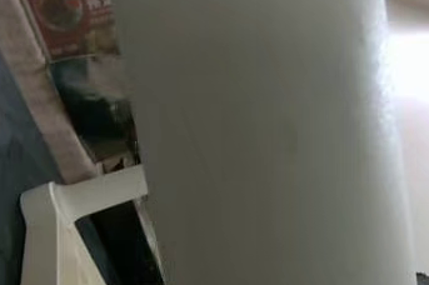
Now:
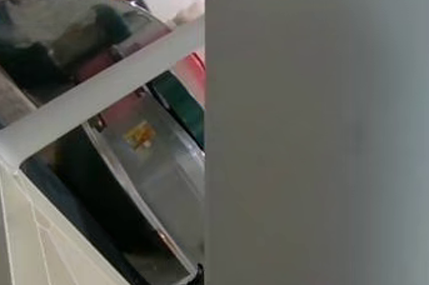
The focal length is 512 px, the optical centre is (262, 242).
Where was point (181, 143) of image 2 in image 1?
hidden
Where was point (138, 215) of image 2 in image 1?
[158, 279]
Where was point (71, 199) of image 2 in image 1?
[102, 251]
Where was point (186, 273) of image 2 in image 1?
out of view
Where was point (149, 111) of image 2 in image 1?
hidden
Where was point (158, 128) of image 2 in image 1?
hidden
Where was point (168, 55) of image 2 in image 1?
hidden
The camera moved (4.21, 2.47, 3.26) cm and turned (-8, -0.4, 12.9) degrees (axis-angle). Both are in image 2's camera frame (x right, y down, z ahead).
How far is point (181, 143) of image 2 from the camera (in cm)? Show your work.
Match in image 1: hidden, so can't triangulate
Depth ≈ 92.7 cm
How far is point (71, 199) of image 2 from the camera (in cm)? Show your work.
Match in image 1: (102, 251)
Lens distortion: small
Without the rotation = (102, 251) rotated by (8, 0.4, -12.9) degrees = (104, 215)
Parallax in x = 104 − 71 = 33 px
Pixels from centre = 104 − 262 = -158 px
Depth = (focal length × move right − pixels from centre × move ahead) / parallax = (512 × 4.21 − (-158) × 3.26) / 33 = (2155.52 − (-515.08)) / 33 = 2670.6 / 33 = 80.9 cm
